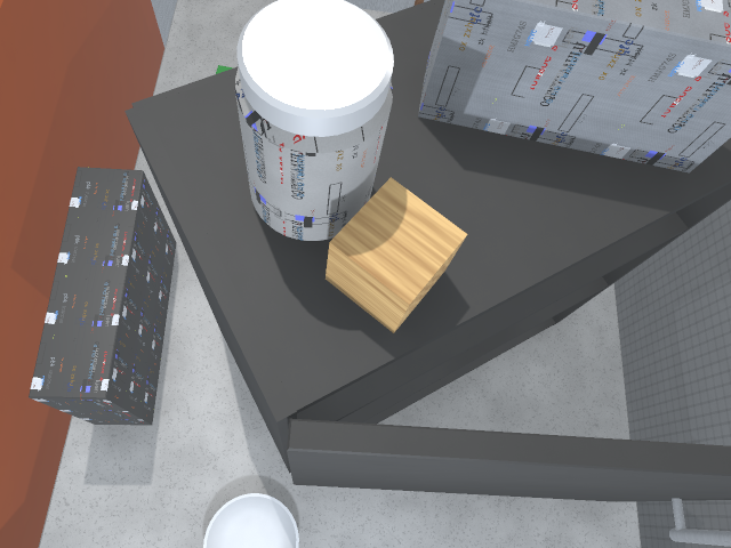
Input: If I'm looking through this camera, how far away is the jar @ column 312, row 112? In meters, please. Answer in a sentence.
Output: In this image, the depth of the jar @ column 312, row 112 is roughly 0.202 meters.
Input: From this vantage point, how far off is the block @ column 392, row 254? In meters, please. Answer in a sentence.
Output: The camera sees the block @ column 392, row 254 at a depth of 0.251 meters.
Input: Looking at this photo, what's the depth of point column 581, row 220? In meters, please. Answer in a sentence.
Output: In this image, the depth of point column 581, row 220 is roughly 0.319 meters.
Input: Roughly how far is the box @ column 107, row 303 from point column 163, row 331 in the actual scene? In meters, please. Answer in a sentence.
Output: Taking depth into account, the box @ column 107, row 303 and point column 163, row 331 are 0.169 meters apart.
